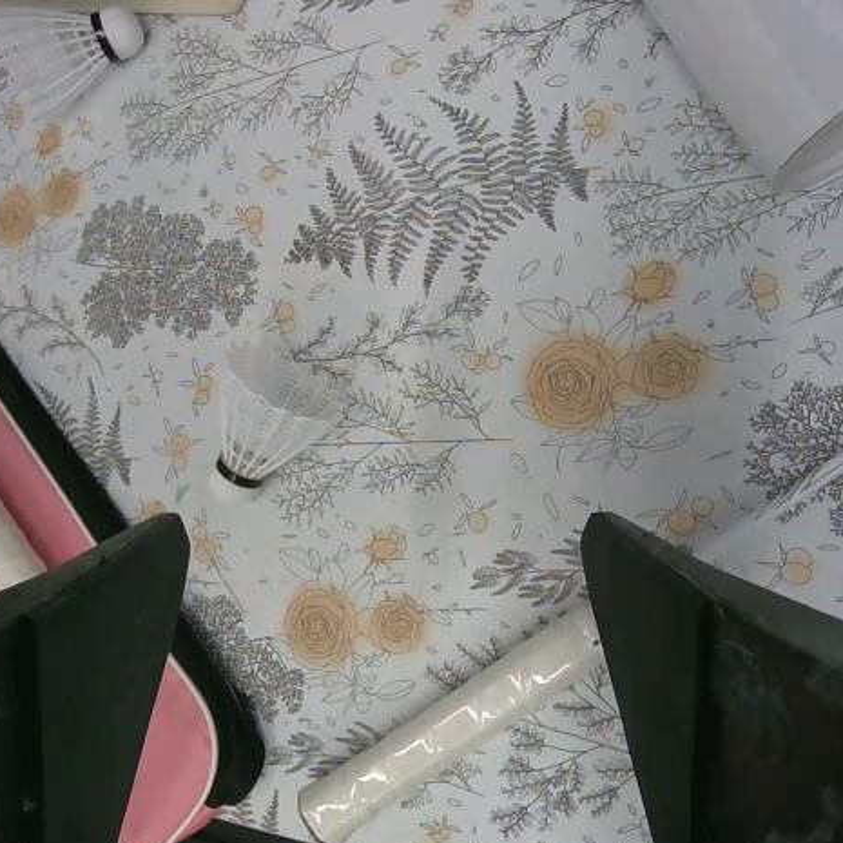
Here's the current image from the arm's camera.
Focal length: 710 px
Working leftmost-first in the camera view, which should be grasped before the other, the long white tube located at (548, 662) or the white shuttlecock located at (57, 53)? The white shuttlecock.
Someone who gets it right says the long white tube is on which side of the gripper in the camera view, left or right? Right.
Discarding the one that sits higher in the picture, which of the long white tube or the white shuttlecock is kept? The long white tube.
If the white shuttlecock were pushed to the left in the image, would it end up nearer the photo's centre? No.
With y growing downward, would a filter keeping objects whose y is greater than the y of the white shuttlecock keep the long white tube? Yes.
